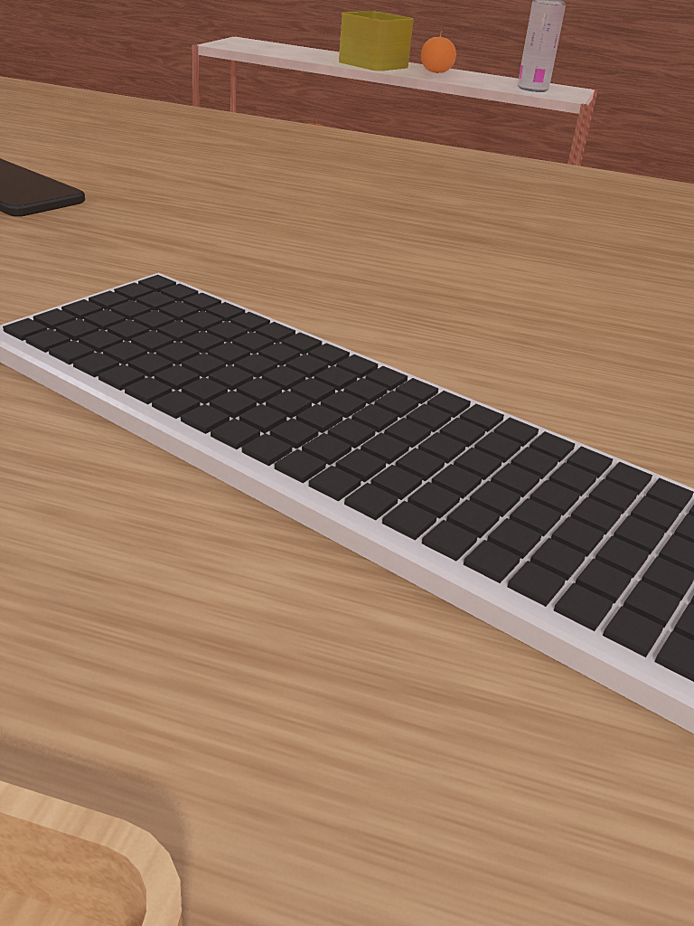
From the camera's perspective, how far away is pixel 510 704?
292mm

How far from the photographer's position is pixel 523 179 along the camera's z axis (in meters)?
0.87

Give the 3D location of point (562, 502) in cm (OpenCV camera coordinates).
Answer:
(9.2, 1.7, 36.6)

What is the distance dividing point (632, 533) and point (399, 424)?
0.12 metres

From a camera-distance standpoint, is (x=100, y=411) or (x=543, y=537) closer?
(x=543, y=537)

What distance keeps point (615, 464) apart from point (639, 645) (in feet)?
0.40

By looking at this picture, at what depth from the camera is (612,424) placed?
46.1cm

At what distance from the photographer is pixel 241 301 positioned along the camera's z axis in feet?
1.82

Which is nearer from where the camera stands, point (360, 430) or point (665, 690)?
point (665, 690)

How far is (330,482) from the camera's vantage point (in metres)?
0.36

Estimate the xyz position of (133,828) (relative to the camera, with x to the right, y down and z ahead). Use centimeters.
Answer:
(-5.0, 8.6, 20.2)

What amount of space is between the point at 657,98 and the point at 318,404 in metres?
2.85

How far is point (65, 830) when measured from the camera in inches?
7.88

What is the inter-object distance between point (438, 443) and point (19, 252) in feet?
1.17

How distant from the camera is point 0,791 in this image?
0.679ft

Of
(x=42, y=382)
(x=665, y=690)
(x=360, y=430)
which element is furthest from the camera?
(x=42, y=382)

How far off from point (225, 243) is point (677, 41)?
8.631 feet

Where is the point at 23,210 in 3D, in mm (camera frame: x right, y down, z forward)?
(-244, -191, 650)

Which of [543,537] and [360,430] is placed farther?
[360,430]

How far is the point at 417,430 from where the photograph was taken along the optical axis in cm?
40.5

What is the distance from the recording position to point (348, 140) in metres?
0.94

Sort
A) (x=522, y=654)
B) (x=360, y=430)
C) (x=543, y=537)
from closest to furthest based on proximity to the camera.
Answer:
(x=522, y=654), (x=543, y=537), (x=360, y=430)

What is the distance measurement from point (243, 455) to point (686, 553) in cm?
18.9
